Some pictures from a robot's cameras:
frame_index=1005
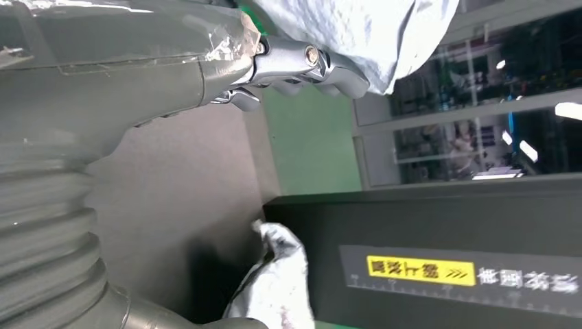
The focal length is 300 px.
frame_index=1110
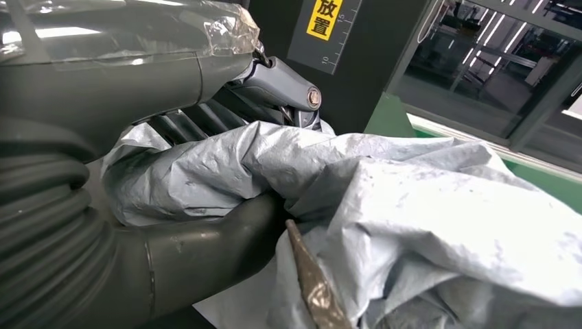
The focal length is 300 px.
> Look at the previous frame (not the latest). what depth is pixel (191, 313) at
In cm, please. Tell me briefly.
That's 24.5 cm.
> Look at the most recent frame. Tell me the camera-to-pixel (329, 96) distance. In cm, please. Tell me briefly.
27.8 cm or so.
